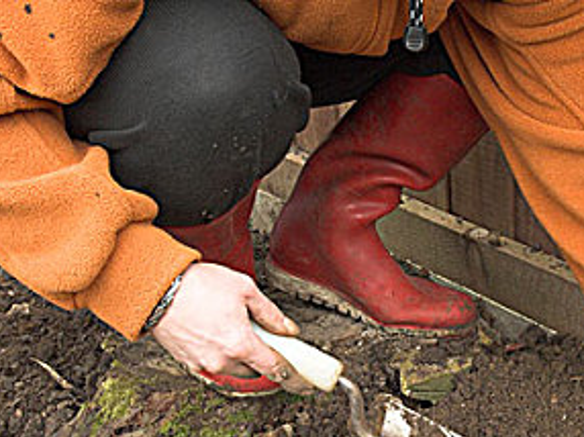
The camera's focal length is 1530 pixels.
Operator: Find the distance between the boot sole at <346, 305> and the camera. Use a full sentence.
Robot: Along the camera's viewing axis, the boot sole at <346, 305> is 1.73 meters out.
Operator: How far into the scene is the garden trowel at <411, 435>, counting from the camera? Use a full sentence.
Robot: Seen from the camera, the garden trowel at <411, 435> lies at a depth of 1.48 meters.
Operator: Looking at this photo, what's the depth of the red rubber boot at <368, 192>? Use a full sentence.
Robot: The distance from the camera to the red rubber boot at <368, 192> is 1.68 meters.
Operator: Can you see whether the spot at <515, 68> or the spot at <17, 113> is farther from the camera? Use a full sentence.
Robot: Depth comparison of the spot at <515, 68> and the spot at <17, 113>: the farther is the spot at <515, 68>.
Operator: is the spot at <27, 39> behind the spot at <533, 389> depth-wise
Robot: No.
Operator: Estimate the distance that separates the boot sole at <346, 305> and the garden trowel at <411, 435>. Use a full sentence.
Robot: In the real scene, the boot sole at <346, 305> and the garden trowel at <411, 435> are separated by 0.30 meters, point to point.
